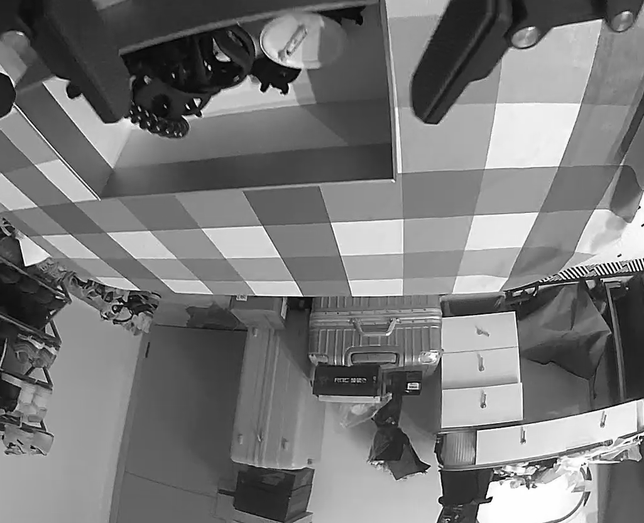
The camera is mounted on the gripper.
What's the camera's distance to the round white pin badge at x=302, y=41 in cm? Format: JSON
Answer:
{"value_cm": 16.7}
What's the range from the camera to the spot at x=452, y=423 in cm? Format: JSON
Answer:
{"value_cm": 135.3}
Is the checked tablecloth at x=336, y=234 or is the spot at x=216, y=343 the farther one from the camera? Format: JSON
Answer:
{"value": "spot at x=216, y=343"}
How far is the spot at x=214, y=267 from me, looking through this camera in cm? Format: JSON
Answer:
{"value_cm": 44.6}
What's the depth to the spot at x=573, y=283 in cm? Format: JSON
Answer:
{"value_cm": 146.5}
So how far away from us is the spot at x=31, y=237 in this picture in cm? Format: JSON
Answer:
{"value_cm": 42.6}
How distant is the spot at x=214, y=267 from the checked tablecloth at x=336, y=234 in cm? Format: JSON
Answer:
{"value_cm": 16.8}
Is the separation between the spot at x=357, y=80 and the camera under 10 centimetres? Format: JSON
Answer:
{"value": false}
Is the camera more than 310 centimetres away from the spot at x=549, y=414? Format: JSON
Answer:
{"value": false}
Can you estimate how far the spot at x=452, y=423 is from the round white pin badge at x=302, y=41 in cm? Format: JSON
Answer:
{"value_cm": 149.0}
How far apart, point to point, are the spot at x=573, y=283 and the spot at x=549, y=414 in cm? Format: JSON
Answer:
{"value_cm": 69.6}
